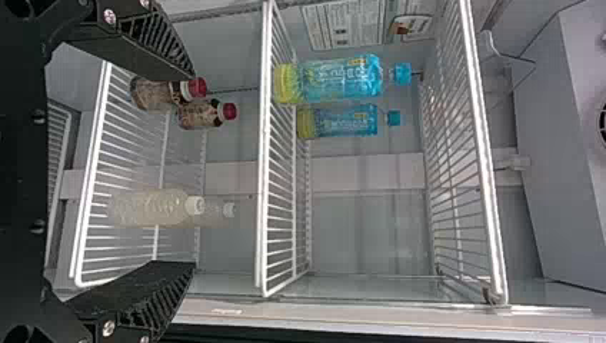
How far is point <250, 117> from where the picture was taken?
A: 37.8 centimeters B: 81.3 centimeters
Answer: B
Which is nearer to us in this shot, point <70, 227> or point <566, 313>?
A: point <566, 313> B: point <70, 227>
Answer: A
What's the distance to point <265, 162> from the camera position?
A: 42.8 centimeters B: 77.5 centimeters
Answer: A
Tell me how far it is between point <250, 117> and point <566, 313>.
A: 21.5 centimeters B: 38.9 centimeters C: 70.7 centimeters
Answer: C
